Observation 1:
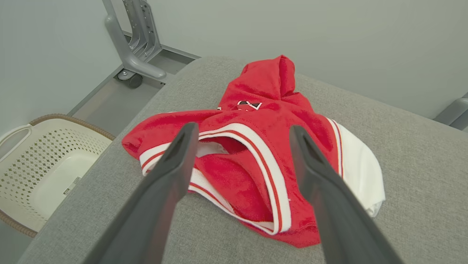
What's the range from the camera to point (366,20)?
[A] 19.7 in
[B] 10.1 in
A
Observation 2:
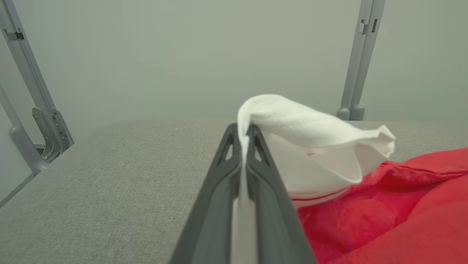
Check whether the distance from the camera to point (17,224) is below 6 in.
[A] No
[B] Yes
A
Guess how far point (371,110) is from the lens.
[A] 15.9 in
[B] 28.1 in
B
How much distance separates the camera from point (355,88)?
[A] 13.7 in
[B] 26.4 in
B
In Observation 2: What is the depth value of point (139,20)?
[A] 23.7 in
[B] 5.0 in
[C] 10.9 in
A
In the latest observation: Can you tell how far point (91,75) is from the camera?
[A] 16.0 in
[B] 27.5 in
B
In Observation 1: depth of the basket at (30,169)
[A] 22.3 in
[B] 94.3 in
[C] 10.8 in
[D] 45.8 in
A
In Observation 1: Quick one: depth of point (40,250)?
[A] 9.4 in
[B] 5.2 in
A
